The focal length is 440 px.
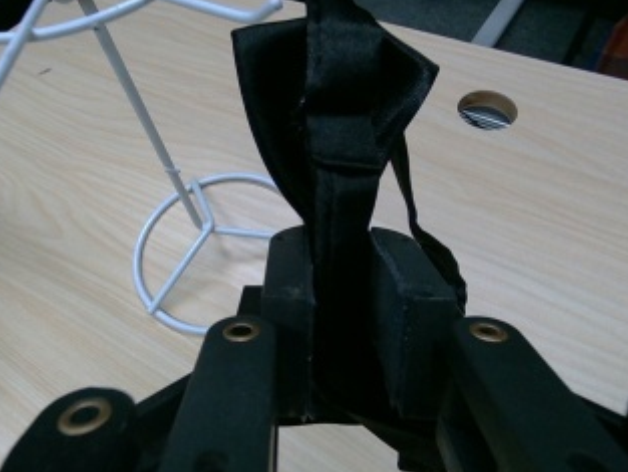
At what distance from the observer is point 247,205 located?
34.9 centimetres

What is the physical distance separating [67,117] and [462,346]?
0.464 m

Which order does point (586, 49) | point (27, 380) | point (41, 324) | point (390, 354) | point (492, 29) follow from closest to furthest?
1. point (390, 354)
2. point (27, 380)
3. point (41, 324)
4. point (586, 49)
5. point (492, 29)

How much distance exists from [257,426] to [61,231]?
0.358m

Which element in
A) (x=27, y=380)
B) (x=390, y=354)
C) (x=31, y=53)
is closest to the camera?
(x=390, y=354)

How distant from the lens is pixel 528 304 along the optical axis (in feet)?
0.942

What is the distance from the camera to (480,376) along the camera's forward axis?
0.061m

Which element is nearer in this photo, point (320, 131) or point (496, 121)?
point (320, 131)

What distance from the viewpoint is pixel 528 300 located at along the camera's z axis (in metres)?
0.289

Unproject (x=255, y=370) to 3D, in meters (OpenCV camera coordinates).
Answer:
(-0.008, 0.019, 0.062)

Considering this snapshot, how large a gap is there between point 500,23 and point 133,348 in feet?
4.859

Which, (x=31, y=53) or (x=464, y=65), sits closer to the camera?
(x=464, y=65)

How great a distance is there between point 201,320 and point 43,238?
16.1cm

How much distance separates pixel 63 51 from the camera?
1.590 feet

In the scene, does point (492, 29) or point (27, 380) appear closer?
point (27, 380)

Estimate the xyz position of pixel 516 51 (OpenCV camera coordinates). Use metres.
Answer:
(0.615, -0.561, 1.338)

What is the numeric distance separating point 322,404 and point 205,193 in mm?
290

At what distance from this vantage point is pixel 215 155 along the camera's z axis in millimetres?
380

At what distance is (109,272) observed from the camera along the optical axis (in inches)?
12.74

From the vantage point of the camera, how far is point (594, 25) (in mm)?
1092

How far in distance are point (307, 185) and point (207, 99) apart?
1.197 feet

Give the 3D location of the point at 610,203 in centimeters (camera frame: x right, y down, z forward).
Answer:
(21.7, -2.3, 32.3)

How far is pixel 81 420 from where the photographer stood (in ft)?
0.188
